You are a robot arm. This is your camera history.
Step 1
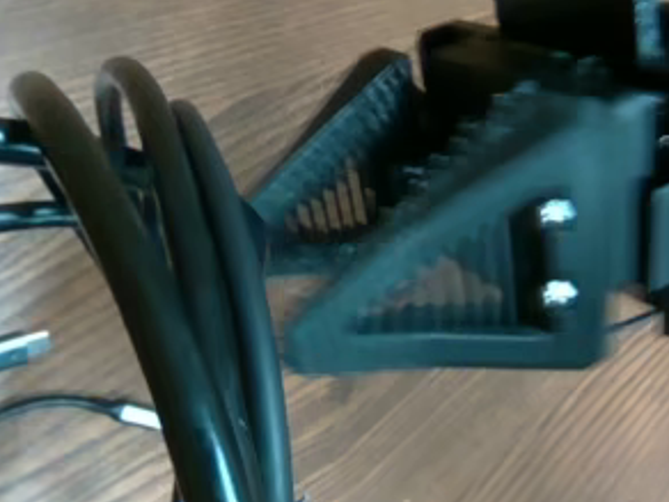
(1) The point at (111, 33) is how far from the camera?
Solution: 390mm
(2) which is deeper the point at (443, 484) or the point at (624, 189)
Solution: the point at (443, 484)
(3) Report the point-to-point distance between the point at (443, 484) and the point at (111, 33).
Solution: 336mm
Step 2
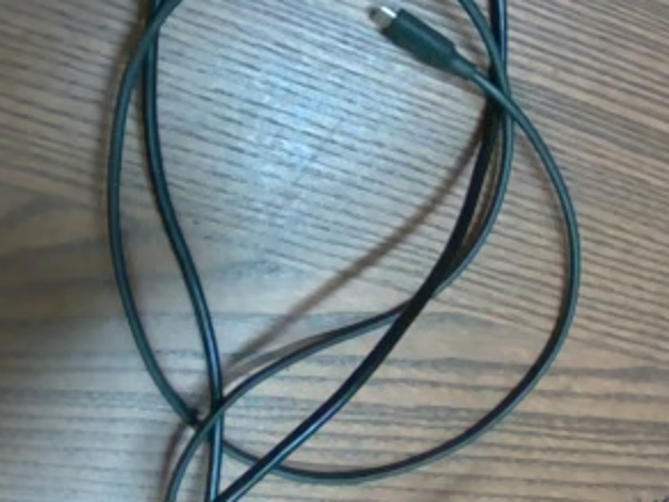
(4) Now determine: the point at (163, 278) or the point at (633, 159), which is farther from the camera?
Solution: the point at (633, 159)
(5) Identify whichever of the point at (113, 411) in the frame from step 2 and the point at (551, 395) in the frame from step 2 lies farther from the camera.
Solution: the point at (551, 395) in the frame from step 2
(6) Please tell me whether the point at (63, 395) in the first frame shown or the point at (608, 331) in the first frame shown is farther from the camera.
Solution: the point at (63, 395) in the first frame shown
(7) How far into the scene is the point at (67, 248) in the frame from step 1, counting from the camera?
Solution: 354mm
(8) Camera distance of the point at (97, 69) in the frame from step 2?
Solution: 247mm
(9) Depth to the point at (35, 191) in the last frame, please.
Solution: 248mm
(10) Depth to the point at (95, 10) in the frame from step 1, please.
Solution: 387mm
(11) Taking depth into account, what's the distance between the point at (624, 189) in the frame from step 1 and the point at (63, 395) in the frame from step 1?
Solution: 269mm
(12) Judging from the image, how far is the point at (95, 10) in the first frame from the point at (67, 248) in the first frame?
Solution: 129mm
